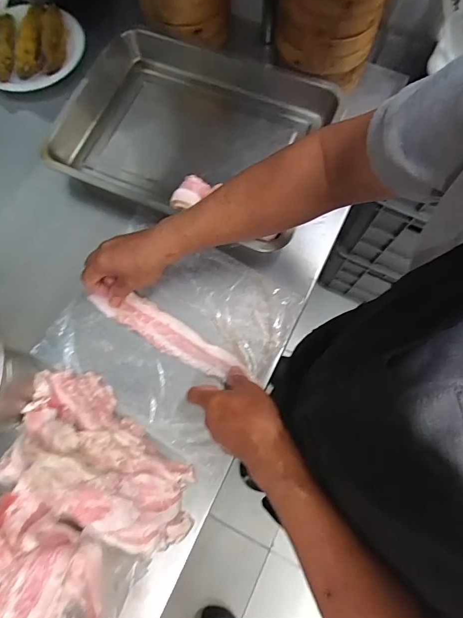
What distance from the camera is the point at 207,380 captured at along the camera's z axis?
0.48m

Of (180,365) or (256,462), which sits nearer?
(256,462)

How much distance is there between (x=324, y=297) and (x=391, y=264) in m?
0.34

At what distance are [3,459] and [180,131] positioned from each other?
0.52m

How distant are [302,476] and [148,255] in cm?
28.3

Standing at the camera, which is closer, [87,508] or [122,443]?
[87,508]

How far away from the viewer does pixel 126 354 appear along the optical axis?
493mm

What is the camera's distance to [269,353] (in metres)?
0.49

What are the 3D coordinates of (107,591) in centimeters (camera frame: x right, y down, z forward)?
(-13.6, 31.0, 41.0)

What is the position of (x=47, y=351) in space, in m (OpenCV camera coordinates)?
(-0.243, 0.056, 0.489)

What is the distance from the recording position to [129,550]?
412 millimetres

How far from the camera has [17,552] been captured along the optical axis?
396 mm

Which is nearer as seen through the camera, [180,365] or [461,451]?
[461,451]

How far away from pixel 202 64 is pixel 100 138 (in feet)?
0.65

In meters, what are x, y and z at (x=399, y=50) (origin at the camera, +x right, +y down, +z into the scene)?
(0.285, -0.439, 0.616)

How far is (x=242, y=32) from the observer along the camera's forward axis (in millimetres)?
626

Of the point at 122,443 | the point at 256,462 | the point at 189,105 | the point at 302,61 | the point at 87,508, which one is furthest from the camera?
the point at 189,105

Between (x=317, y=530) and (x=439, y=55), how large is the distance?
69.0cm

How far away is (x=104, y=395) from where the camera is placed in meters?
0.47

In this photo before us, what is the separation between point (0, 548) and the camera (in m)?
0.39

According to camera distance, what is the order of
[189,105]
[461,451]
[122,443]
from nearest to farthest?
[461,451]
[122,443]
[189,105]

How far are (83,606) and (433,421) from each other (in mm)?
430

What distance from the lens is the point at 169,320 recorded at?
49.9 cm
